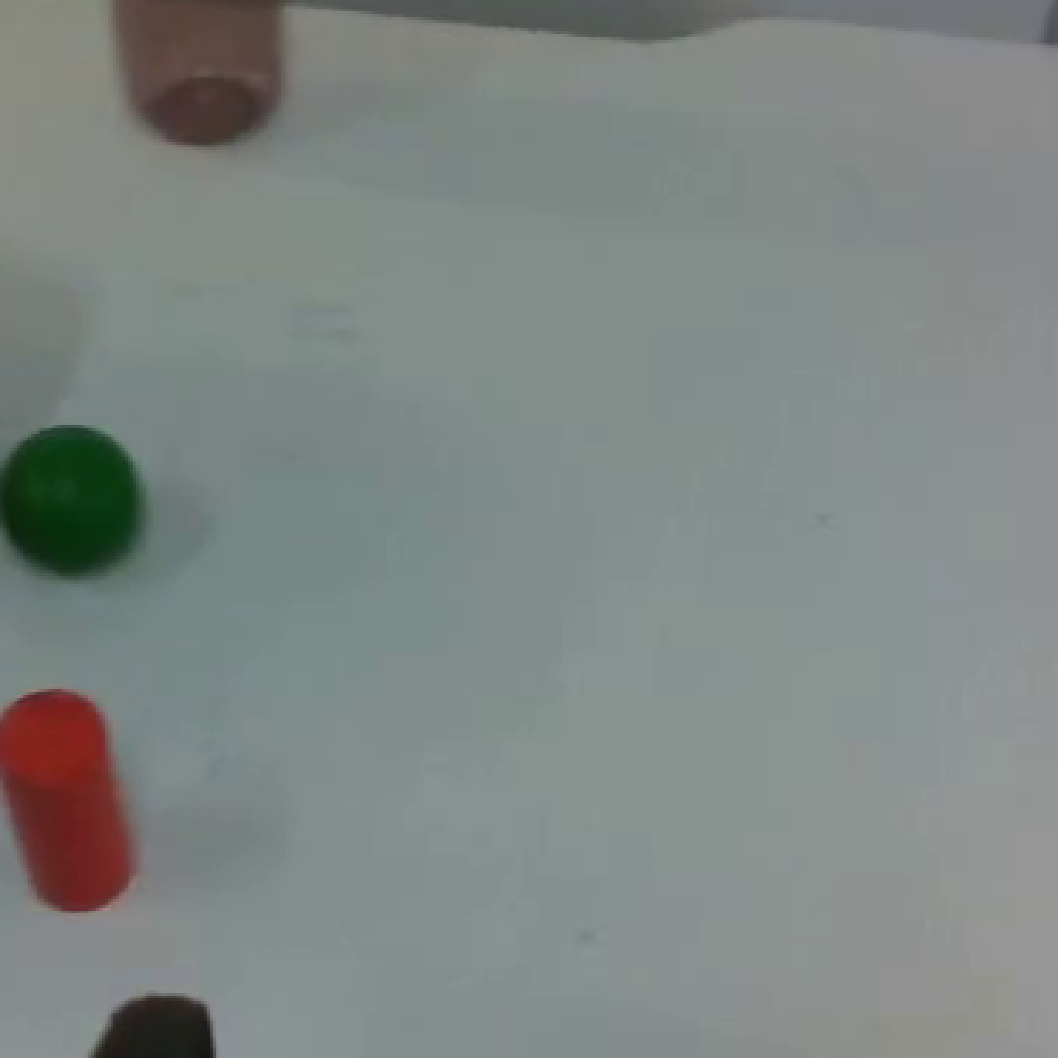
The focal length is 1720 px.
Q1. closest to cam between the red cylinder at (46, 744) and the green ball?
A1. The red cylinder

Q2. I'm curious how wide the red cylinder at (46, 744) is.
A2. 2.6 centimeters

Q3. What is the direct line distance between the red cylinder at (46, 744) and the green ball at (72, 497)?
A3. 11.7 centimeters

